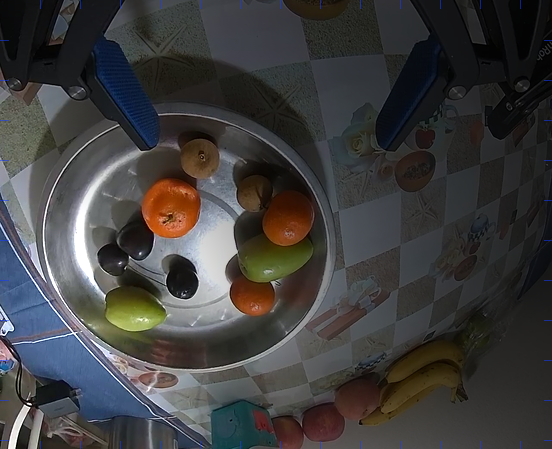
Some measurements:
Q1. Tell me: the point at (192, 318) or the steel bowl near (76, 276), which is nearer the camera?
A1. It's the steel bowl near (76, 276).

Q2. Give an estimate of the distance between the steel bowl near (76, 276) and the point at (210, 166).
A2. About 6.1 inches apart.

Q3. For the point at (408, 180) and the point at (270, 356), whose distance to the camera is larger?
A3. It's the point at (270, 356).

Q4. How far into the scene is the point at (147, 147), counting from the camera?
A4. Somewhere near 3.9 inches.

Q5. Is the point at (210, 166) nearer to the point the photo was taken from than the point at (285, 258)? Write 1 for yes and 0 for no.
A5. 1

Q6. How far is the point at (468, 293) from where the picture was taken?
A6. The point at (468, 293) sits about 13.4 inches away.

